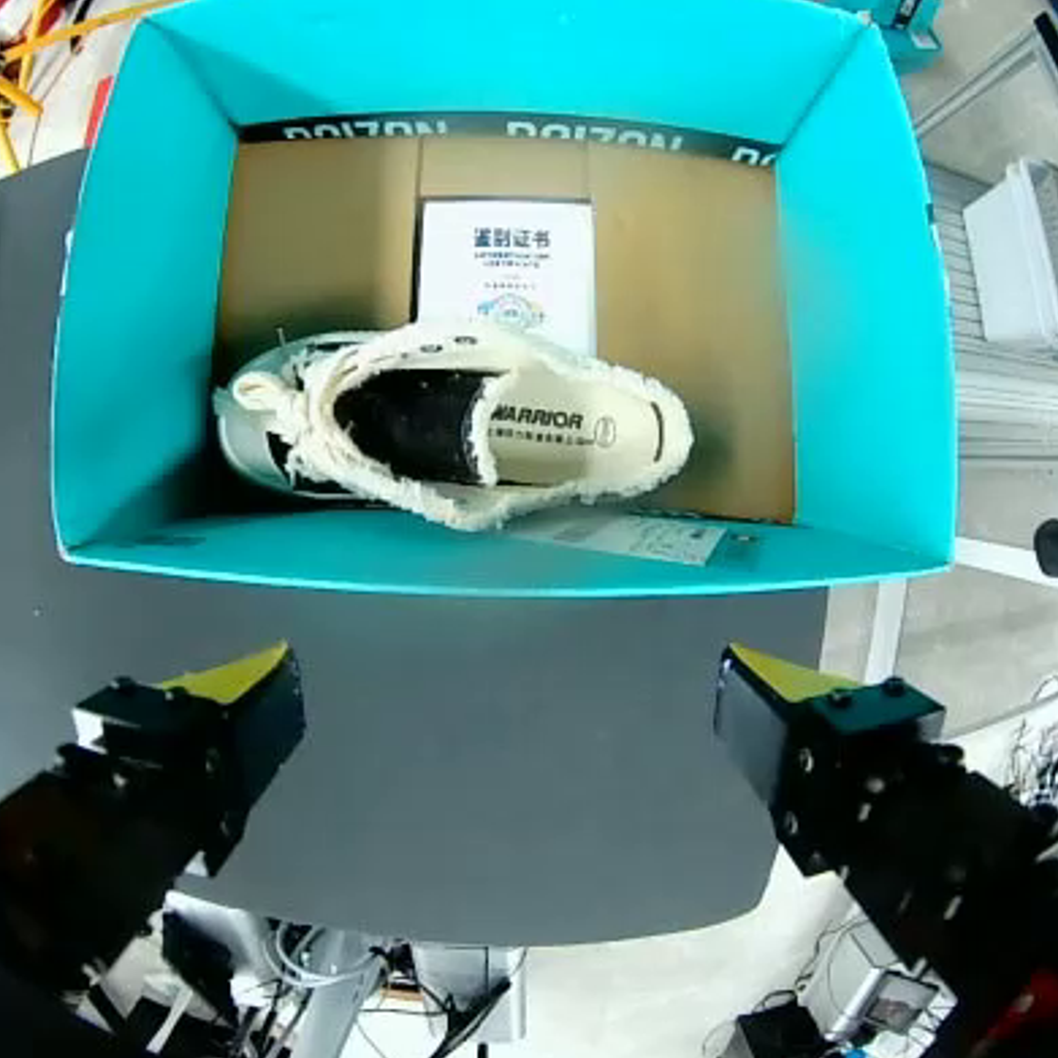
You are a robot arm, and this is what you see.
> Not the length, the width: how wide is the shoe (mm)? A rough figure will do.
Close to 89mm.
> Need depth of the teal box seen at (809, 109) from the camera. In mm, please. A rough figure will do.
I'd estimate 282mm.
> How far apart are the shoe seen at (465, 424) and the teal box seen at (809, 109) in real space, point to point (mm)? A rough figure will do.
The distance is about 299mm.
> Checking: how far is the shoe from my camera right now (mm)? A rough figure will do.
About 266mm from the camera.
